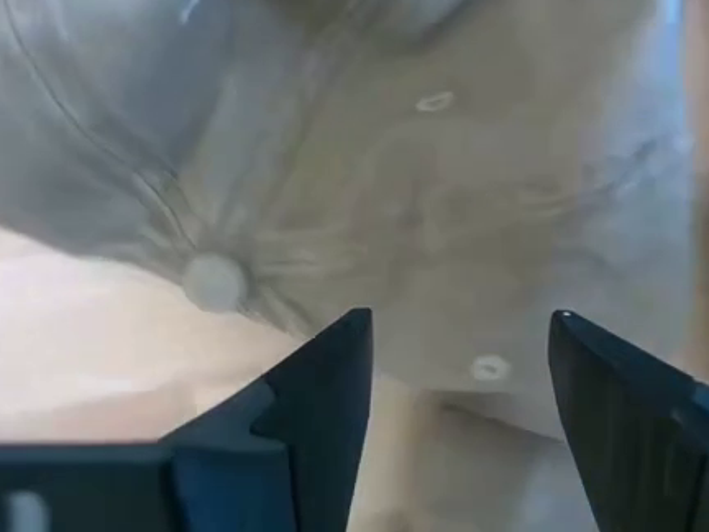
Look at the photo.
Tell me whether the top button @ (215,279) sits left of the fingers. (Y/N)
Y
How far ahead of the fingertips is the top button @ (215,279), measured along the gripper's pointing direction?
approximately 0.028 m
